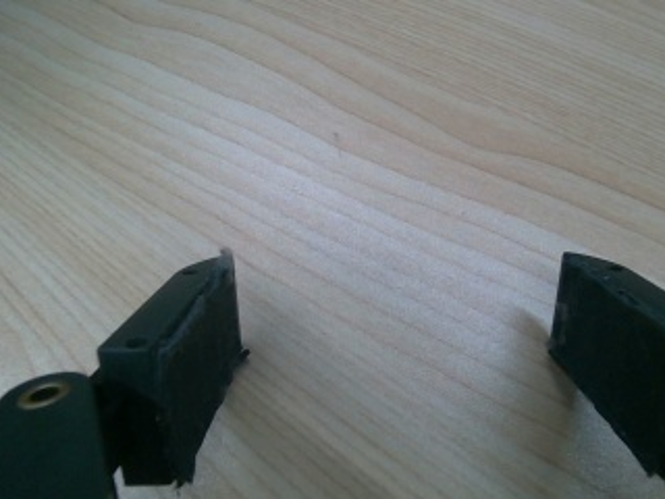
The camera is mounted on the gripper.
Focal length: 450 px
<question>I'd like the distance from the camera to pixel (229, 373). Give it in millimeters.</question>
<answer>That's 95 mm.</answer>
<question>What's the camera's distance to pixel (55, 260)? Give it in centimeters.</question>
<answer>Estimated at 11.9 cm.</answer>
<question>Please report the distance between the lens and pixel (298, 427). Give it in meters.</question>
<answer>The camera is 0.097 m from pixel (298, 427).</answer>
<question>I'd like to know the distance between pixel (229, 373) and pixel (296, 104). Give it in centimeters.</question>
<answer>I get 8.7 cm.</answer>
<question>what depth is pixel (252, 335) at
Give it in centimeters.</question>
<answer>10.7 cm, roughly.</answer>
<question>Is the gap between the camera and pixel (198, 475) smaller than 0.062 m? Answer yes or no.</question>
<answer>No.</answer>
